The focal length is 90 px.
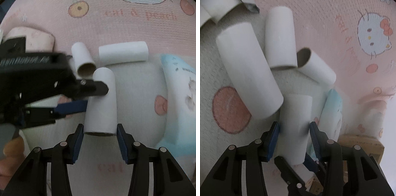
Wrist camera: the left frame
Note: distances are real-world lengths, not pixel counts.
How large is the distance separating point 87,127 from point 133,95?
0.097m

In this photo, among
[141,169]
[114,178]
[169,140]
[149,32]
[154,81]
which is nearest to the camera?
[141,169]

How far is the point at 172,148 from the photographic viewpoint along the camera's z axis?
0.071 meters

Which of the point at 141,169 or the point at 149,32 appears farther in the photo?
the point at 149,32

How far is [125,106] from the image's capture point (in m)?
0.149

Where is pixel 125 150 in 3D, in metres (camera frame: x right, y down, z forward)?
(0.024, 0.046, 0.069)

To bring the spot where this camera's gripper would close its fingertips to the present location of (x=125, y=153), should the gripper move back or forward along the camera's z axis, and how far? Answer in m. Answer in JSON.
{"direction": "back", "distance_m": 0.062}

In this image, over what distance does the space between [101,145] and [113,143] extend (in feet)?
0.067

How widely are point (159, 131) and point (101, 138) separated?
95mm

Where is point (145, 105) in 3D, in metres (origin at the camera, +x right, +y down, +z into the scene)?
(0.078, 0.011, 0.138)

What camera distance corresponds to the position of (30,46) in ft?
0.755

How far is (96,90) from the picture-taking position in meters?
0.100

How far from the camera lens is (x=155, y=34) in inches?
6.92

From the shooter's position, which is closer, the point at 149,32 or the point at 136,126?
the point at 136,126

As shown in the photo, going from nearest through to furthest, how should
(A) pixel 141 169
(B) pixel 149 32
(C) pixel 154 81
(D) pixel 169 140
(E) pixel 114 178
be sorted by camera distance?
1. (A) pixel 141 169
2. (D) pixel 169 140
3. (E) pixel 114 178
4. (C) pixel 154 81
5. (B) pixel 149 32

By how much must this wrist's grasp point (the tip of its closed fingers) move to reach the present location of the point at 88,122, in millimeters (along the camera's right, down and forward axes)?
(-13, -13, -24)

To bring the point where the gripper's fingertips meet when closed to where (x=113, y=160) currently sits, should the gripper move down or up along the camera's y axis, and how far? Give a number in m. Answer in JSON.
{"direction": "down", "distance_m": 0.053}

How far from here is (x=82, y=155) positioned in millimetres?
132

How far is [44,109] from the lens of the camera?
11.4cm

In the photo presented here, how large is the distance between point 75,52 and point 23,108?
0.164 metres

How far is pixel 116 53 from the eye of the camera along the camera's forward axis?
0.161m

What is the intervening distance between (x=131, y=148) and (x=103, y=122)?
0.042 meters

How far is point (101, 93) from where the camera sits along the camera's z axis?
107 mm

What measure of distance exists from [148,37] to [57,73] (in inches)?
10.17

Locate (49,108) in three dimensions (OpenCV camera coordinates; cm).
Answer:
(-6.8, 1.5, 11.8)

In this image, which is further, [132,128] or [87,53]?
[87,53]

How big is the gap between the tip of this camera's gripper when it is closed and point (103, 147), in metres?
0.035
